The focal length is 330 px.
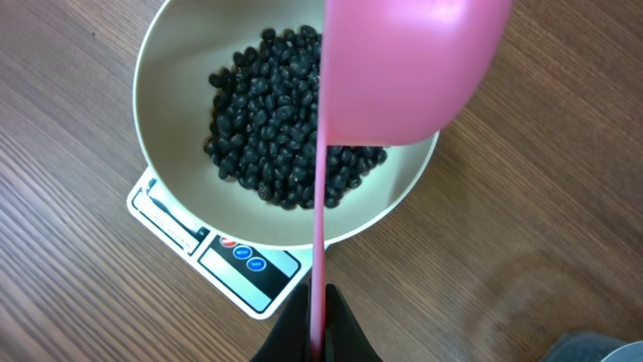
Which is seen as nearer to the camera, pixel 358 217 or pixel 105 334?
pixel 358 217

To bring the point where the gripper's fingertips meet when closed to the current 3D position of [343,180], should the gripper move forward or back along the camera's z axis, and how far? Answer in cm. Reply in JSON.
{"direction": "forward", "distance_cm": 12.6}

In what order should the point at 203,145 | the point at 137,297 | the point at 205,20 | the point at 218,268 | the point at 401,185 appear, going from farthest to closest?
the point at 137,297, the point at 218,268, the point at 203,145, the point at 205,20, the point at 401,185

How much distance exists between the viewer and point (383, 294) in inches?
10.61

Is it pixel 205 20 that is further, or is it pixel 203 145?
pixel 203 145

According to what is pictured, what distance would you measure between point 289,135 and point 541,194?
212 mm

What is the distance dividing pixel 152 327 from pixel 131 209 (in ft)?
0.342

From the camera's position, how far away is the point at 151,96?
0.607ft

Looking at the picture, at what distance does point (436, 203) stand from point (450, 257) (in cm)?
4.6

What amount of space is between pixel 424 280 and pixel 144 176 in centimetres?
24.5

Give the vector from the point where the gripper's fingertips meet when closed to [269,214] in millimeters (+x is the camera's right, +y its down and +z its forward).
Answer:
(-31, -12, 119)

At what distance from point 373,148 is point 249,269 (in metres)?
0.134

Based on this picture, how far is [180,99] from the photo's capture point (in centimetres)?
20.7

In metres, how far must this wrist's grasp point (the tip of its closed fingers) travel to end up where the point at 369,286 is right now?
0.188

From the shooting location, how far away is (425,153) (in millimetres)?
170

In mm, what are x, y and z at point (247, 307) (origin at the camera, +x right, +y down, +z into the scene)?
(-56, 101, 258)

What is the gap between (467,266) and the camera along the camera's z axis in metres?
0.266

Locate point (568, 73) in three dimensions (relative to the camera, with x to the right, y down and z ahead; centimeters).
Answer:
(20.6, -8.8, 26.6)

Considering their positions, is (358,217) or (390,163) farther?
(390,163)

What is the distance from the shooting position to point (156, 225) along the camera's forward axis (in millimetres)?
264

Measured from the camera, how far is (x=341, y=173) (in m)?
0.220

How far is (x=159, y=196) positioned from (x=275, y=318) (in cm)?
13.9

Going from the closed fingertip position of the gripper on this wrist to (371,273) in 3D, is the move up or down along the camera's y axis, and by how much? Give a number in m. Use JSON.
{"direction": "down", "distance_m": 0.042}

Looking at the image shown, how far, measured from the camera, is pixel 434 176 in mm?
270

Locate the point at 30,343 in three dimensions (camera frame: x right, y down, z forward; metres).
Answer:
(-0.254, 0.144, 0.286)

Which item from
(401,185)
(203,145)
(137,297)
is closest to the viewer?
(401,185)

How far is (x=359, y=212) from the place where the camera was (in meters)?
0.195
